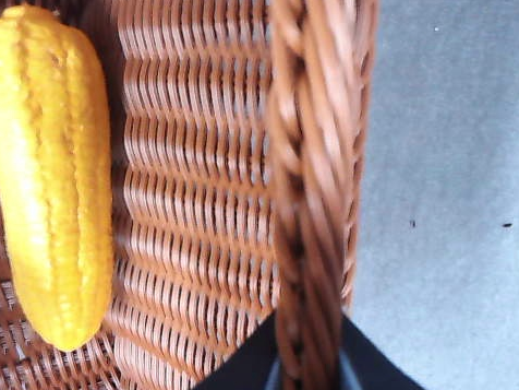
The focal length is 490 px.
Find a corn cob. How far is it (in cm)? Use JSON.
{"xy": [49, 175], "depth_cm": 19.1}
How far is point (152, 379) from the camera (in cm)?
21.9
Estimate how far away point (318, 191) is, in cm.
9.3
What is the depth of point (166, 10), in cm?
18.6
